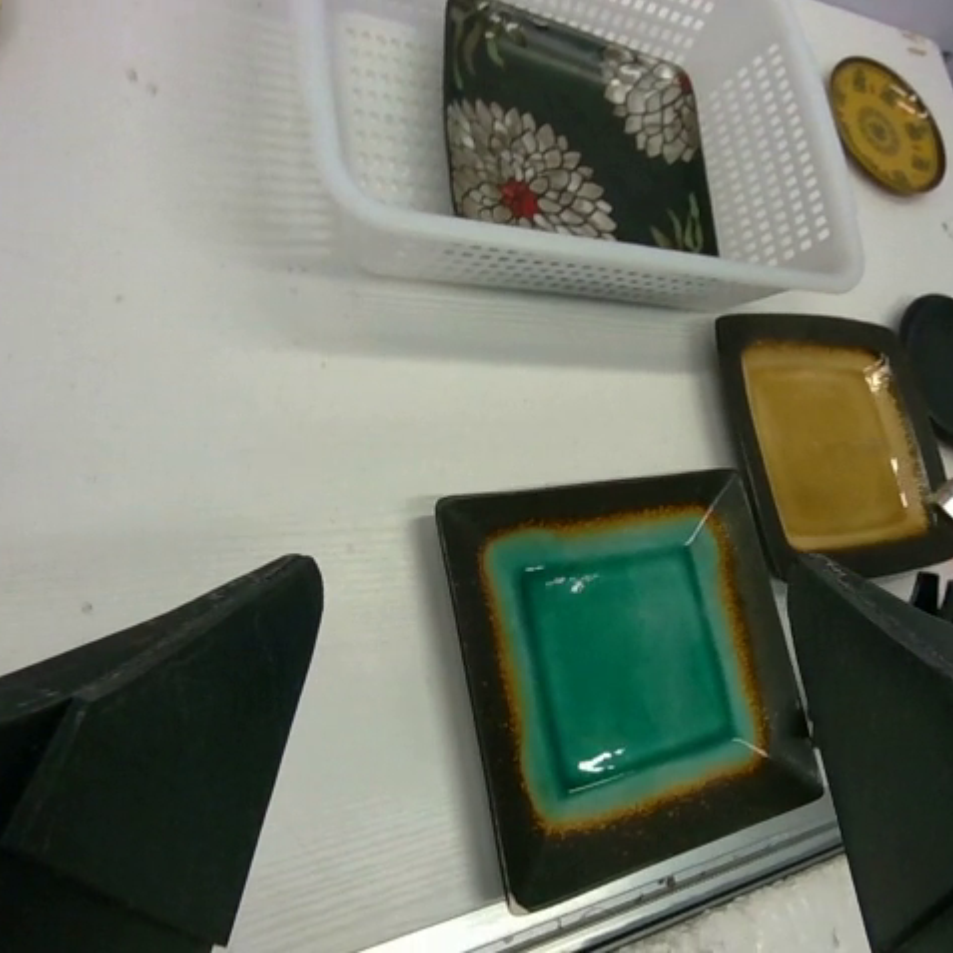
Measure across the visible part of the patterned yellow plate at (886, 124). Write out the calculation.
Physical size ≈ 14.8 cm
Opposite edges: (841, 61), (927, 191)
Apparent size = √((927 − 841)² + (191 − 61)²) = 156 px
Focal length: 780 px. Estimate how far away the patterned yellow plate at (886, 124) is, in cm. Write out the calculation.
Depth = focal length × physical size ÷ apparent size = 780 × 14.8 ÷ 156 = 74.0 cm
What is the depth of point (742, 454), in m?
0.52
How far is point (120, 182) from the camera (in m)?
0.40
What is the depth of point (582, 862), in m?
0.39
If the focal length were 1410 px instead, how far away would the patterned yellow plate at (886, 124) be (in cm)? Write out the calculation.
Depth = focal length × physical size ÷ apparent size = 1410 × 14.8 ÷ 156 = 133.8 cm
